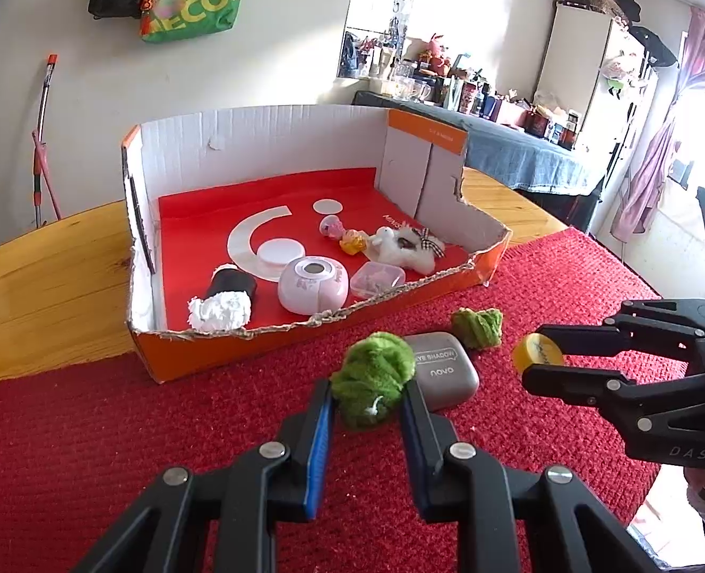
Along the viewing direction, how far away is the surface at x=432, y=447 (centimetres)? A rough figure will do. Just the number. 8
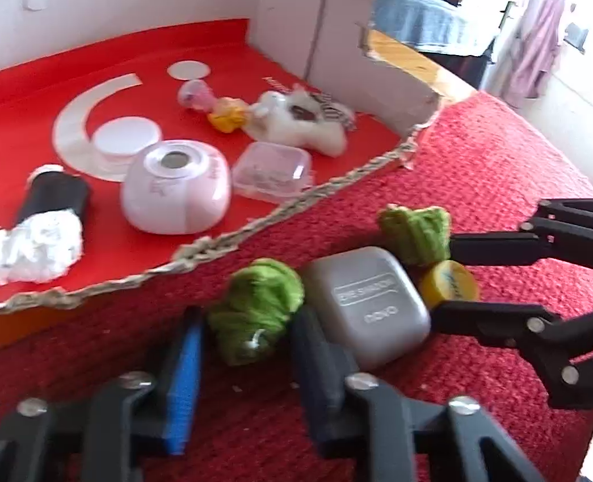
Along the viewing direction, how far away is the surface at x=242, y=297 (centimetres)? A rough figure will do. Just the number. 11
